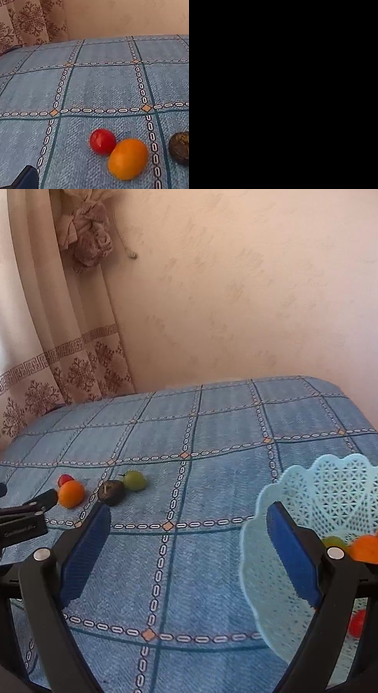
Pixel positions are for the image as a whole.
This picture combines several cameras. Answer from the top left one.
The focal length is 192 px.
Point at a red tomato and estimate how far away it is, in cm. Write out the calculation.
Pixel: (102, 141)
Endpoints: (95, 153), (108, 130)
Size in the image = sqrt((108 - 95)^2 + (153 - 130)^2) = 26 px
True size: about 2.8 cm
Distance from the camera = focal length * true size / size in the image = 192 * 2.8 / 26 = 20.7 cm
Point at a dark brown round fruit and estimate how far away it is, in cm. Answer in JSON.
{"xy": [186, 148], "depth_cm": 18.1}
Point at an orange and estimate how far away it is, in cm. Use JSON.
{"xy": [127, 159], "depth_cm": 16.9}
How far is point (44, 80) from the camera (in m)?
0.315
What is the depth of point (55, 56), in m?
0.390
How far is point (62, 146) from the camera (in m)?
0.210
